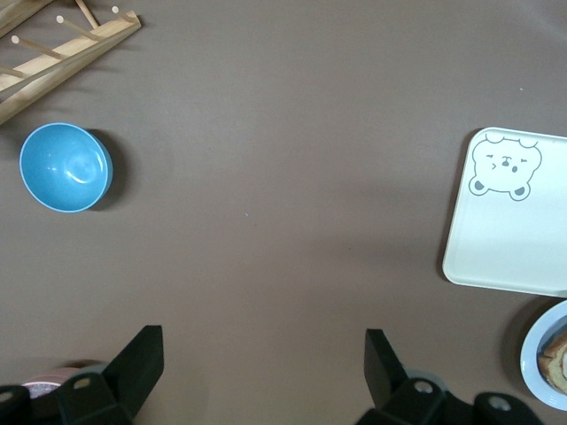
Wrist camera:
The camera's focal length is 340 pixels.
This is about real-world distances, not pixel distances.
Input: Quick check: how far is the spot at pixel 49,323 from the spot at pixel 416,382? Reply in plain English.
Output: About 70.9 centimetres, straight-line.
Input: What's the depth to the spot at pixel 22,108? Reply in plain English.
Output: The depth is 55.0 centimetres.
Input: Given the spot at pixel 49,323 and the spot at pixel 416,382, return the one farther from the camera. Reply in plain English.
Output: The more distant is the spot at pixel 49,323.
Input: distance the spot at pixel 491,399 and the spot at pixel 373,161
Reply in plain English.
Output: About 49.8 centimetres.
Input: How far off is the spot at pixel 489,301 from whoever took this picture? Reply in plain English.
Output: I'd say 60.6 centimetres.
